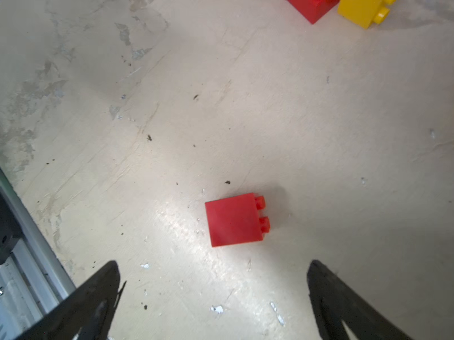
forward fingertip travel left to the red lego at (237,224): 4.4 cm.
the red lego at (237,224) side-to-side offset relative to the gripper: Right: 1.9 cm.
